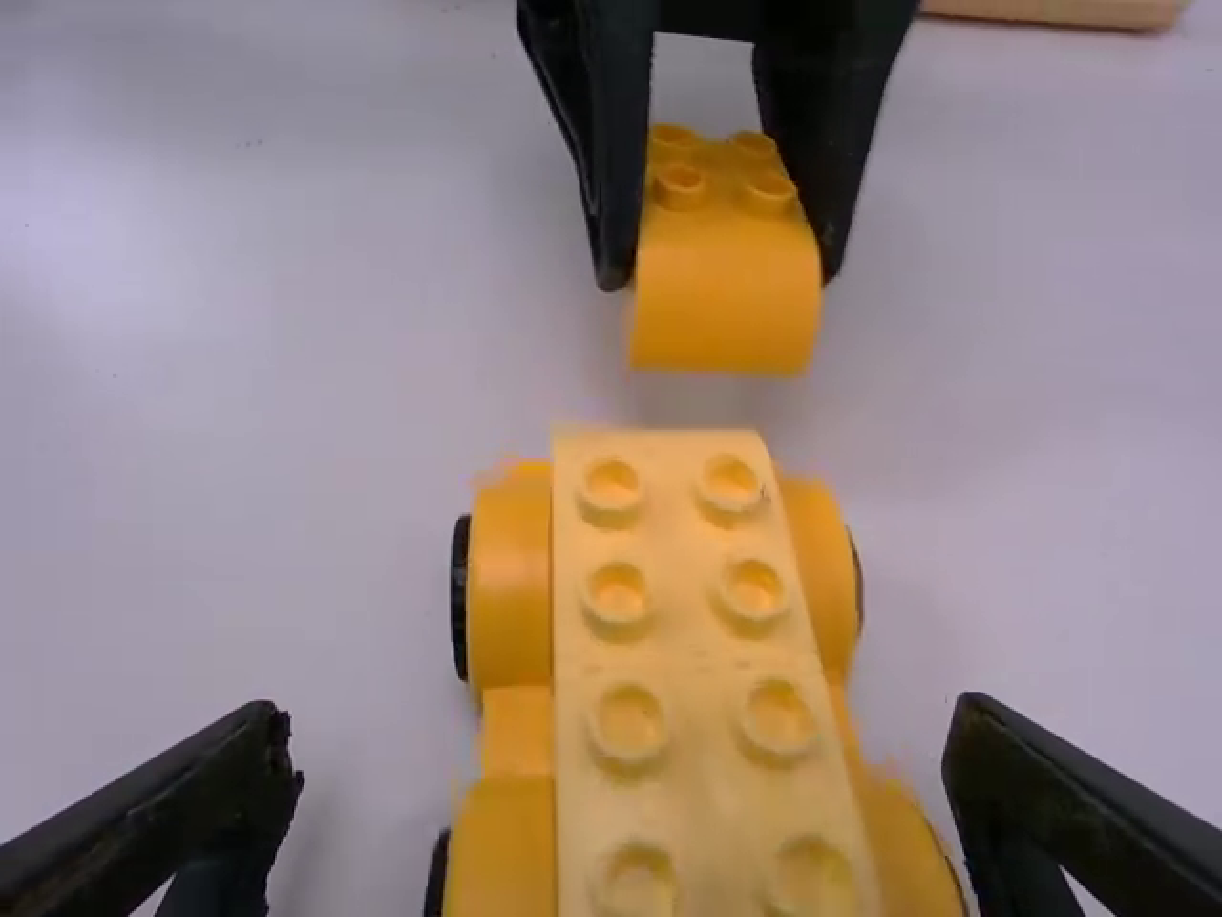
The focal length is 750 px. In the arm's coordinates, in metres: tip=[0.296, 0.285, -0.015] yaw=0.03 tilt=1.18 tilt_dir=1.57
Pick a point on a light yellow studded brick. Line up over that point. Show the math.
Light yellow studded brick: pixel (674, 648)
Spot straight below the gripper: (618, 742)
Error right in the picture ≈ 0.005 m
Error up in the picture ≈ 0.006 m
Picture right, in the arm's axes = (cos(yaw), sin(yaw)) = (cos(0.03), sin(0.03)) = (1.000, 0.030)
Picture up, in the arm's axes = (-sin(yaw), cos(yaw)) = (-0.030, 1.000)
Move = error right · picture right + error up · picture up = 0.005 · (1.000, 0.030) + 0.006 · (-0.030, 1.000) = (0.005, 0.006) m
Target = tip + move = (0.296, 0.285) + (0.005, 0.006) = (0.301, 0.291) m
Distance to move = √(0.005² + 0.006²) = 0.008 m
Lined up to begin with (within 0.02 m)? 0.008 < 0.02, so yes
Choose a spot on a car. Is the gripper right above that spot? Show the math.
Car: pixel (659, 572)
Spot straight below the gripper: (618, 742)
Error right in the picture ≈ 0.005 m
Error up in the picture ≈ 0.017 m
Picture right, in the arm's axes = (cos(yaw), sin(yaw)) = (cos(0.03), sin(0.03)) = (1.000, 0.030)
Picture up, in the arm's axes = (-sin(yaw), cos(yaw)) = (-0.030, 1.000)
Move = error right · picture right + error up · picture up = 0.005 · (1.000, 0.030) + 0.017 · (-0.030, 1.000) = (0.004, 0.017) m
Target = tip + move = (0.296, 0.285) + (0.004, 0.017) = (0.300, 0.302) m
Distance to move = √(0.004² + 0.017²) = 0.017 m
Lined up (within 0.02 m)? 0.017 < 0.02, so yes
